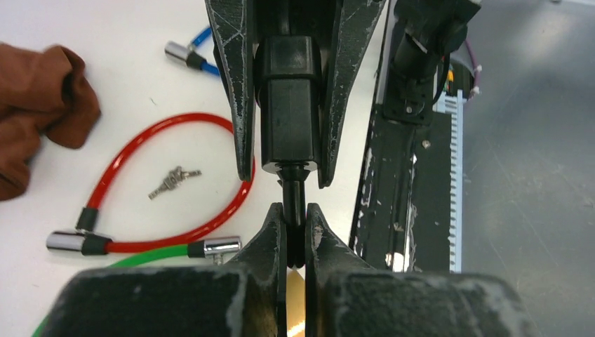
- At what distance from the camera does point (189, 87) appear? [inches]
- About 17.5 in.
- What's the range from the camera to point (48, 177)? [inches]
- About 14.9 in.
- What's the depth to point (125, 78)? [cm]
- About 44.6 cm.
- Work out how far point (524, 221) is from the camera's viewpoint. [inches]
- About 14.9 in.
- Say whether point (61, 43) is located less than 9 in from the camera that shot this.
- No.
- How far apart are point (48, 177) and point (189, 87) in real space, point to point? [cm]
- About 21.2 cm.
